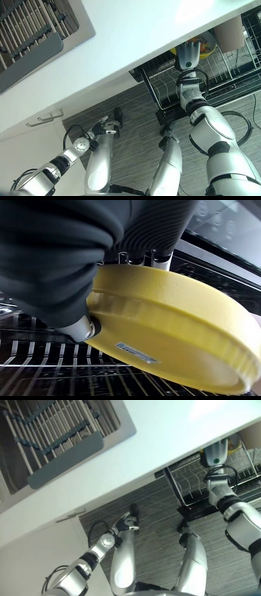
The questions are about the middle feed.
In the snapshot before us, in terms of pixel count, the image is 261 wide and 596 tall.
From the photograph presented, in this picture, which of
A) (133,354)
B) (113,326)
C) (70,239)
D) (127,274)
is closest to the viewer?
(70,239)

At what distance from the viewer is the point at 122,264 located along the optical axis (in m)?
0.105

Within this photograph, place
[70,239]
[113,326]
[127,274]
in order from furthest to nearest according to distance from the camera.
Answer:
[113,326], [127,274], [70,239]

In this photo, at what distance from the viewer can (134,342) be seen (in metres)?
0.142

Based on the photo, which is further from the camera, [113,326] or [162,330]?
[113,326]

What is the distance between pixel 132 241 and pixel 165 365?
0.168 m

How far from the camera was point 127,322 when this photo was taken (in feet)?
0.315

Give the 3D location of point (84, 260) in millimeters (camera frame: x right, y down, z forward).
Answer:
(-19, -21, 60)

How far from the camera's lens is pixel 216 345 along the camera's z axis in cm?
8.5

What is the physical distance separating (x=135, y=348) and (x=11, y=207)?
157 millimetres

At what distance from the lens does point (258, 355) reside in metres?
0.084

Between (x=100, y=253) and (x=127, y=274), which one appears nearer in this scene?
(x=100, y=253)

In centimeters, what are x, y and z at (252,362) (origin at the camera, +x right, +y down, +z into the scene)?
(8.7, 3.9, 8.6)

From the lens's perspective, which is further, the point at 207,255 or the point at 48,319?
the point at 207,255

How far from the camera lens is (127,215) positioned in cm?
6.3

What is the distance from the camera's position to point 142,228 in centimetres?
7.6

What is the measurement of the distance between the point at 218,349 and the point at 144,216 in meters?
0.093

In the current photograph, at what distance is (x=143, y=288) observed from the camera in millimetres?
90

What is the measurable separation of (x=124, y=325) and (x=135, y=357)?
116 mm

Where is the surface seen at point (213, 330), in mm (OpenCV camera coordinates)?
(58, 17, 84)

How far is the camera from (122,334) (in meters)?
0.132

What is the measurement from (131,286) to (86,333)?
2.07 inches

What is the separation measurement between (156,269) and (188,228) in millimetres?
129
